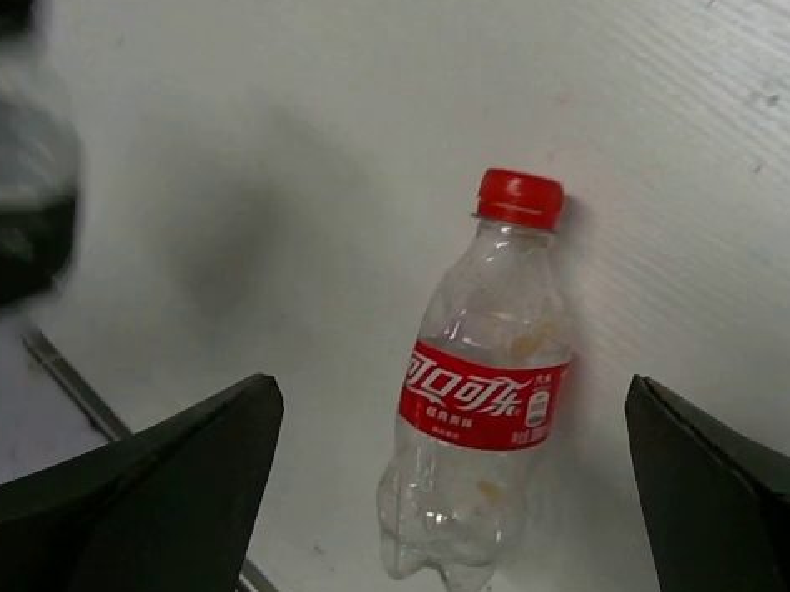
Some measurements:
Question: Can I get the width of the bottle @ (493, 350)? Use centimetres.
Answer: Close to 6 centimetres.

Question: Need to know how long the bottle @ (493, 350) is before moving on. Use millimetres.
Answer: It measures roughly 148 millimetres.

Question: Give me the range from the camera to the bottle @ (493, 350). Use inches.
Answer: Estimated at 9 inches.

